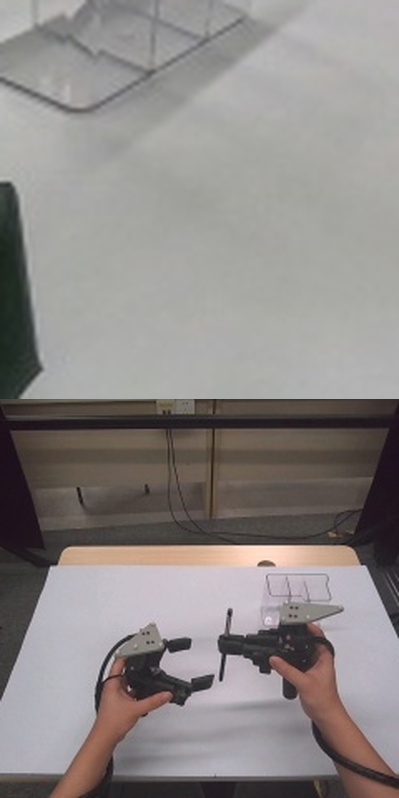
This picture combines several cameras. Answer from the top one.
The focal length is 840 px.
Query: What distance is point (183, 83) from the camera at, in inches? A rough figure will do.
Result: It's about 13 in away.
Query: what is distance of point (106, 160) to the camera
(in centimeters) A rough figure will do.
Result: Close to 29 cm.
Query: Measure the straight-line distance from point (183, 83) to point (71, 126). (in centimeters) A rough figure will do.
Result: It's about 6 cm.
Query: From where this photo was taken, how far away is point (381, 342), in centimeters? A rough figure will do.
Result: I'd estimate 24 cm.
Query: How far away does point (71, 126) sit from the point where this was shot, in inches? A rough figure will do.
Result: Maybe 12 in.
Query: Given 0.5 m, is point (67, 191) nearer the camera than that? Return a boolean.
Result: true
